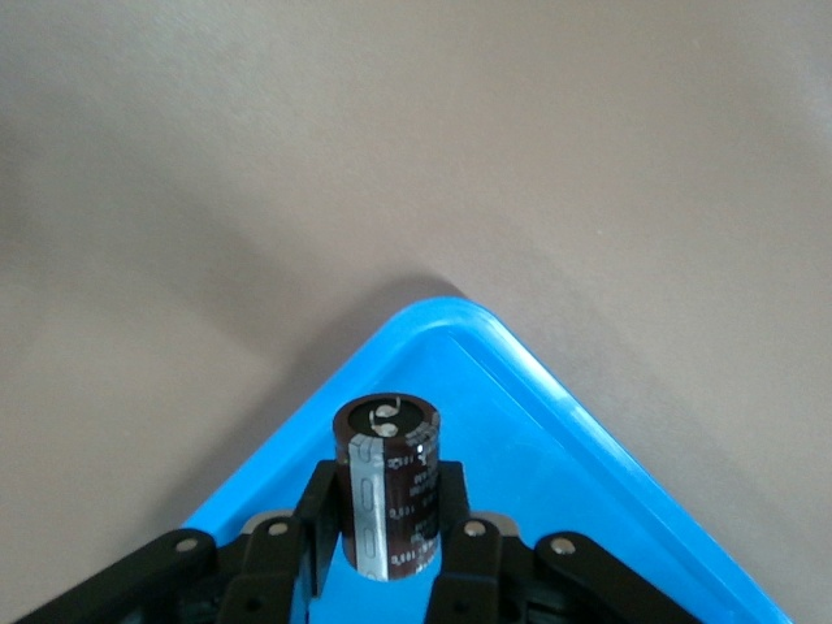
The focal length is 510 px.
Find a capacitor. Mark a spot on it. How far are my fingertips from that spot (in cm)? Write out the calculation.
Where the fingertips would meet: pixel (388, 508), depth ≈ 16.4 cm
Capacitor: pixel (385, 432), depth ≈ 13.2 cm
Forward = object depth − fingertip depth = 13.2 − 16.4 = -3.2 cm
Right of the fingertips ≈ 0.1 cm
Down from the fingertips ≈ -3.2 cm
Distance = √(forward² + right² + down²) = √((-3.2)² + 0.1² + (-3.2)²) = 4.5 cm
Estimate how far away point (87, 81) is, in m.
0.23
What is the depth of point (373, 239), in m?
0.26
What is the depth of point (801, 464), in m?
0.30
